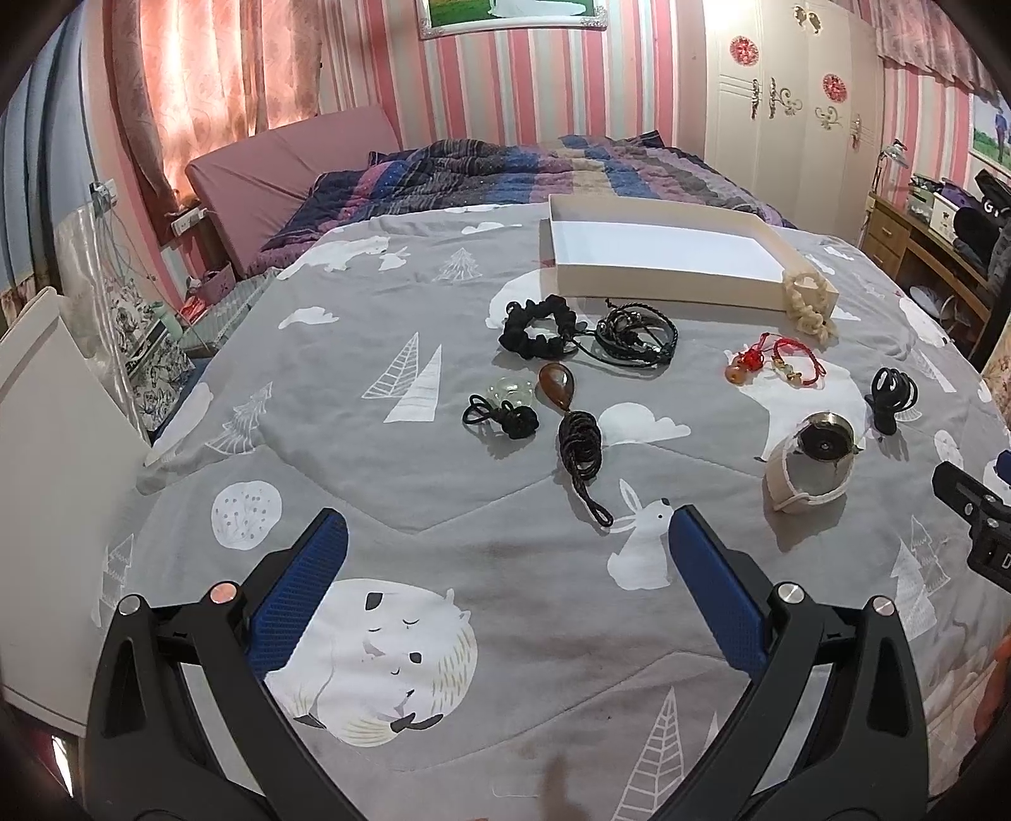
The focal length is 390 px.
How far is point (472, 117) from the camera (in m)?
2.367
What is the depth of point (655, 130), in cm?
226.9
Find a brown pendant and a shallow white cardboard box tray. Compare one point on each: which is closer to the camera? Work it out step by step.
Brown pendant: pixel (556, 380), depth: about 26.6 cm
Shallow white cardboard box tray: pixel (612, 246), depth: about 43.2 cm
Compare the depths: 26.6 < 43.2
Closer: brown pendant
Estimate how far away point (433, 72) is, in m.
2.093
